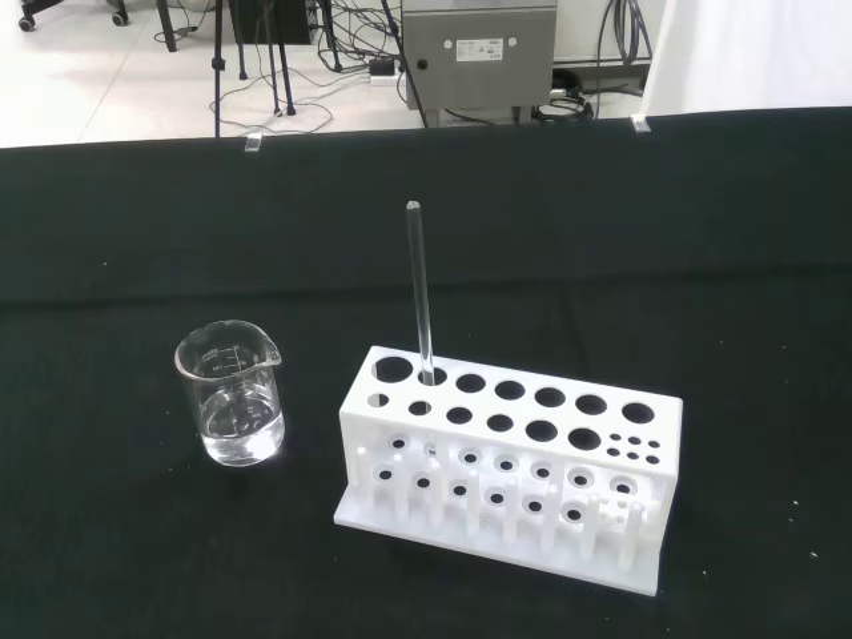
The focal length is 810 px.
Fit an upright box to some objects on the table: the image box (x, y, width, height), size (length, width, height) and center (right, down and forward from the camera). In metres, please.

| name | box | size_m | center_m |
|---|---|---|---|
| white test tube rack | [334, 347, 348, 248] | [0.225, 0.106, 0.089] | [0.057, 0.101, 0.581] |
| glass beaker | [174, 320, 111, 146] | [0.069, 0.068, 0.099] | [-0.146, 0.059, 0.631] |

